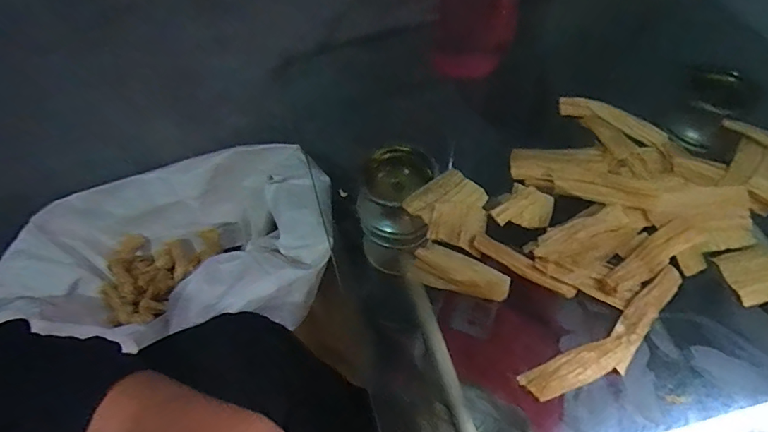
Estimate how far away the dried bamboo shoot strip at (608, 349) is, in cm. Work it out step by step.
Endpoints: (530, 392), (682, 280)
Real size: about 12.8 cm
Apparent size = sqrt((682 - 530)^2 + (392 - 280)^2) = 189 px
Focal length: about 470 px
Distance = focal length * real size / apparent size = 470 * 12.8 / 189 = 31.8 cm
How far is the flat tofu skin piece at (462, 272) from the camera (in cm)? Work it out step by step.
Endpoints: (414, 260), (510, 286)
Real size: about 7.5 cm
Apparent size = sqrt((510 - 414)^2 + (286 - 260)^2) = 99 px
Distance = focal length * real size / apparent size = 470 * 7.5 / 99 = 35.6 cm
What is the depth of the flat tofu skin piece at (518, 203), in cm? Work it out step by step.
Endpoints: (489, 211), (553, 211)
Real size: about 5.2 cm
Apparent size = 553 - 489 = 64 px
Distance = focal length * real size / apparent size = 470 * 5.2 / 64 = 38.2 cm
